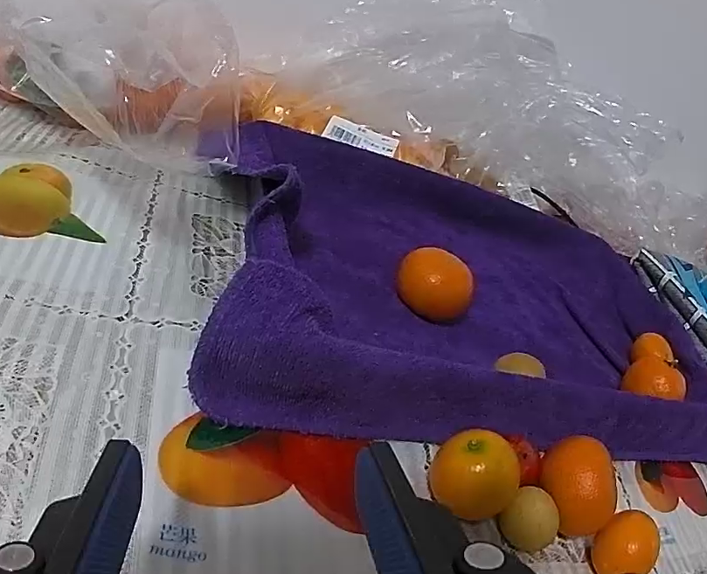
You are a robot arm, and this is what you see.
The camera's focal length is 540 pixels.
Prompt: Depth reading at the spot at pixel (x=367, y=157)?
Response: Around 0.361 m.

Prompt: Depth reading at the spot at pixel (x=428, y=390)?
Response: Around 0.193 m.

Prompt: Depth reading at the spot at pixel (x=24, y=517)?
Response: Around 0.118 m.

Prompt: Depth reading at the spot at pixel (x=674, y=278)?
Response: Around 0.412 m.

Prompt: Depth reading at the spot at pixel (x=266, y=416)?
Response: Around 0.177 m.

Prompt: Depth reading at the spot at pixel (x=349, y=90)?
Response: Around 0.448 m.

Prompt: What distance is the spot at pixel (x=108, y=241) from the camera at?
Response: Around 0.233 m.

